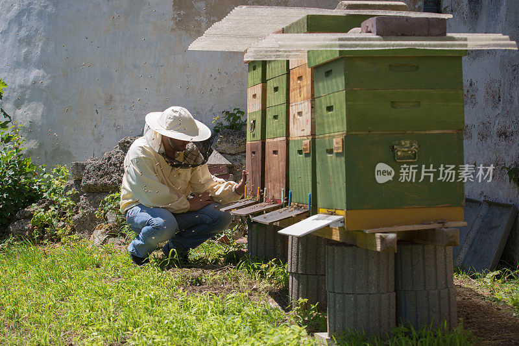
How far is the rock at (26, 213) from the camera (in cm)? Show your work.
Endpoints: (14, 219), (38, 208)
Physical size ≈ 31.9 cm
Apparent size = √((38 - 14)² + (219 - 208)²) = 26 px
Focal length ≈ 520 px
Distance = focal length × physical size / apparent size = 520 × 31.9 / 26 = 638.0 cm
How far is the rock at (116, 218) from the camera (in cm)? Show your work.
Endpoints: (106, 217), (124, 217)
Physical size ≈ 19.6 cm
Apparent size = 124 - 106 = 18 px
Distance = focal length × physical size / apparent size = 520 × 19.6 / 18 = 566.2 cm
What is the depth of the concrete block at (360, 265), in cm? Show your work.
Endpoints: (325, 266), (394, 266)
Physical size ≈ 36.0 cm
Apparent size = 394 - 325 = 69 px
Distance = focal length × physical size / apparent size = 520 × 36.0 / 69 = 271.3 cm
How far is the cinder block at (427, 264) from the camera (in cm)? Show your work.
Endpoints: (395, 267), (452, 267)
Physical size ≈ 30.8 cm
Apparent size = 452 - 395 = 57 px
Distance = focal length × physical size / apparent size = 520 × 30.8 / 57 = 281.0 cm
